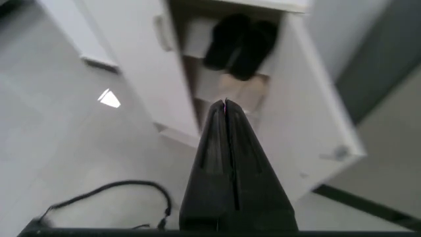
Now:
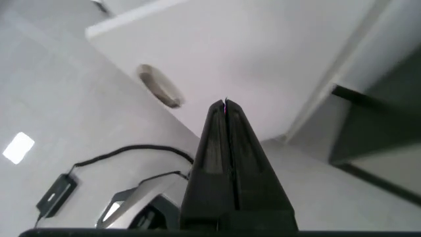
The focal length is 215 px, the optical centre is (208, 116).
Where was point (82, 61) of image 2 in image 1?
[67, 107]
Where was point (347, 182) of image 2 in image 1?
[311, 200]
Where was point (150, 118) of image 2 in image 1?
[132, 156]
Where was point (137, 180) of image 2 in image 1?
[119, 217]
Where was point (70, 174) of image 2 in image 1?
[42, 218]
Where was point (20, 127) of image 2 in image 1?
out of view
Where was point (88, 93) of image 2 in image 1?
[71, 136]
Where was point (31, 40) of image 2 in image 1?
[14, 89]
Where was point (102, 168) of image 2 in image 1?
[81, 208]
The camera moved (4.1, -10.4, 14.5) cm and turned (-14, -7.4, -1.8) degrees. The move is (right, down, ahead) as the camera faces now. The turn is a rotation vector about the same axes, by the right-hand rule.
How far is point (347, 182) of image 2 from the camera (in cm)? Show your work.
Same point in image 1: (311, 200)
Lens distortion: small
Corrected for the turn = (311, 200) rotated by (14, 7.4, 1.8) degrees = (337, 151)
Shift in y = 151 − 182 = -31 px
Pixels from centre = 151 − 116 = 35 px
Depth = (focal length × move down − pixels from centre × move ahead) ÷ shift = (215 × (-10.4) − 35 × 14.5) ÷ (-31) = (-2236 − 507.5) ÷ (-31) = -2743.5 ÷ (-31) = 88.5 cm
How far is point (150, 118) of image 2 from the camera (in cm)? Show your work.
Same point in image 1: (132, 156)
Lens distortion: small
Corrected for the turn = (132, 156) rotated by (14, 7.4, 1.8) degrees = (163, 101)
Shift in y = 101 − 118 = -17 px
Pixels from centre = 101 − 116 = -15 px
Depth = (focal length × move down − pixels from centre × move ahead) ÷ shift = (215 × (-10.4) − (-15) × 14.5) ÷ (-17) = (-2236 − (-217.5)) ÷ (-17) = -2018.5 ÷ (-17) = 118.7 cm
